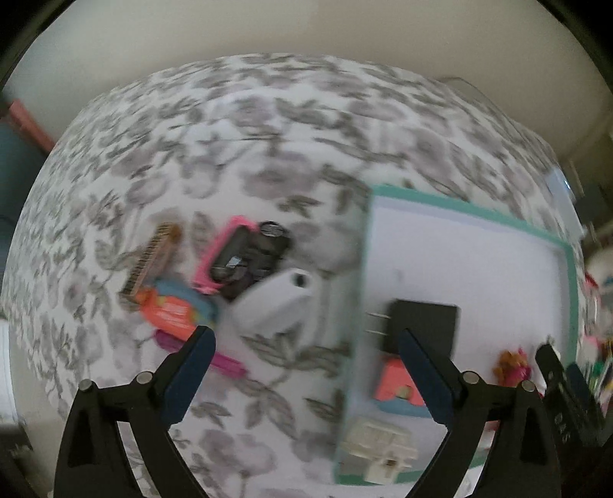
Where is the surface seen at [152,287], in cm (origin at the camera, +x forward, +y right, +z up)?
(16.9, -13.0, -2.1)

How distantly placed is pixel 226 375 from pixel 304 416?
0.07 meters

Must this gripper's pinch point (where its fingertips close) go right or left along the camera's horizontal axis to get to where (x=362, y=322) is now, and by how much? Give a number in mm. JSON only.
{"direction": "right", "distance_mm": 44}

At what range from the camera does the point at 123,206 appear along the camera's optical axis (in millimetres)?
217

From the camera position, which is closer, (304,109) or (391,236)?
(391,236)

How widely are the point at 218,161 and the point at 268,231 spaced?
0.11 meters

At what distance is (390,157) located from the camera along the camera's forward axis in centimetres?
21.1

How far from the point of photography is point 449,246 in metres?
0.18

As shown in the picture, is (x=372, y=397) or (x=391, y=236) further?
(x=391, y=236)

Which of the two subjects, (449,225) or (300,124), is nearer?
(449,225)

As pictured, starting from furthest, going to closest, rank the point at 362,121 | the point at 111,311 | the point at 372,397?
the point at 362,121 → the point at 111,311 → the point at 372,397

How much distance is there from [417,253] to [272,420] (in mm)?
182

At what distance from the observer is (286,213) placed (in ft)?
0.66

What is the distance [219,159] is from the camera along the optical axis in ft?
0.73

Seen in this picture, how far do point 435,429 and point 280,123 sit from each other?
34.4cm

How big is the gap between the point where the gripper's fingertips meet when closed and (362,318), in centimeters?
6.1

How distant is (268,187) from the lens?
21.0cm

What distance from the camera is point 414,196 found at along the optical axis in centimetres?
17.4

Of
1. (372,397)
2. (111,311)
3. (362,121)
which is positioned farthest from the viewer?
(362,121)

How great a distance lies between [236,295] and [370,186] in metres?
0.15

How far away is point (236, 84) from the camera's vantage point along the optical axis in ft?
0.87

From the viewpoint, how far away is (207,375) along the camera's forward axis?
0.17 meters

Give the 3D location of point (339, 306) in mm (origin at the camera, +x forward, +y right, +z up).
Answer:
(179, 26, -33)

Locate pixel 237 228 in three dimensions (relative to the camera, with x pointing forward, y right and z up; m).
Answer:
(0.155, -0.046, 0.024)

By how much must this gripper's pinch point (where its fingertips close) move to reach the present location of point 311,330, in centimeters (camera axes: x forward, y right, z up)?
(4.5, 0.5, -1.6)

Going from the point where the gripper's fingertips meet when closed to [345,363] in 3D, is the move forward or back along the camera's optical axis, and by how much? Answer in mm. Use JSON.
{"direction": "forward", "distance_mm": 36}

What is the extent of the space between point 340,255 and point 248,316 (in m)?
0.09
